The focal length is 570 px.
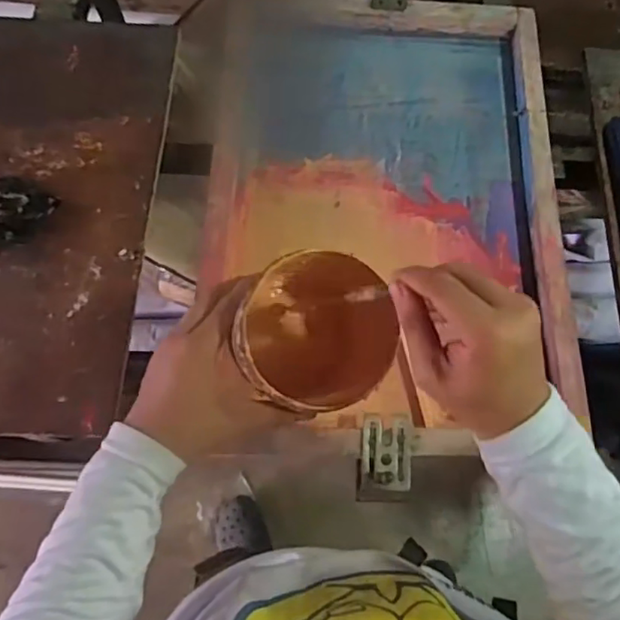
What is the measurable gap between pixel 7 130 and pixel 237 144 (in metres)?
0.322

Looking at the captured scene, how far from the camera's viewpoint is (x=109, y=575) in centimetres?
40.4

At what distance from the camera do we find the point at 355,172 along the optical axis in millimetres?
775

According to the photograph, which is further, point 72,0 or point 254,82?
point 72,0

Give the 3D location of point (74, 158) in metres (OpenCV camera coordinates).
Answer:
(-0.309, -0.207, 0.800)

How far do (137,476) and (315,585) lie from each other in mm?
160

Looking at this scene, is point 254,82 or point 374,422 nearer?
point 374,422

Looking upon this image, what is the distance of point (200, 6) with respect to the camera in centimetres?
165.6

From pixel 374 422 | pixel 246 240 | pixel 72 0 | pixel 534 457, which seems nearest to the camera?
pixel 534 457

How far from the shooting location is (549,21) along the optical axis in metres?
2.140

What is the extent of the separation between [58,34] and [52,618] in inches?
32.87

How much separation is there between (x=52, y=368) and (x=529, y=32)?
2.602 ft

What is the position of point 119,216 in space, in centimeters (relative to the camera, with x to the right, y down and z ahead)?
(-24.1, -12.5, 77.0)

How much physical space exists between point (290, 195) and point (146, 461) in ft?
1.450

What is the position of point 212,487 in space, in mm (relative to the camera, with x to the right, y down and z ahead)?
(-234, 445, 1499)

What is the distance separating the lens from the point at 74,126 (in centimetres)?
82.0

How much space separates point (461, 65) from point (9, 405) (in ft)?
2.502

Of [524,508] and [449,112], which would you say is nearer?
[524,508]

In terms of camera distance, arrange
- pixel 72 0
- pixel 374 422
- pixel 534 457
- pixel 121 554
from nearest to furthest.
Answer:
pixel 534 457 < pixel 121 554 < pixel 374 422 < pixel 72 0

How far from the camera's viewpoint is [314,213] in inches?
29.42

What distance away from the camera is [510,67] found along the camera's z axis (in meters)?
0.827

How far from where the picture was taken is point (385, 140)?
78.6cm

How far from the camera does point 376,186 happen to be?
76.5cm
